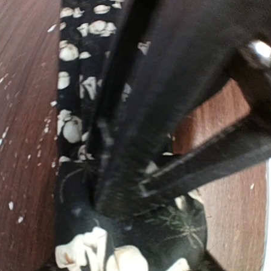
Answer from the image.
Seen from the camera, point [174, 191] lies at a depth of 62 mm.
Judging by eye, point [125, 222] is 64 mm from the camera.
The difference in camera distance, point [39, 165] minus point [232, 153], is 50 mm.
The straight-line distance between point [232, 153] and point [174, 191] is 22 mm.
Point [229, 10] has a depth from the camera of 26 mm.
In camera coordinates, point [79, 112] has a depth of 115 mm.
In this image, the depth of point [244, 195] is roughly 118 mm.
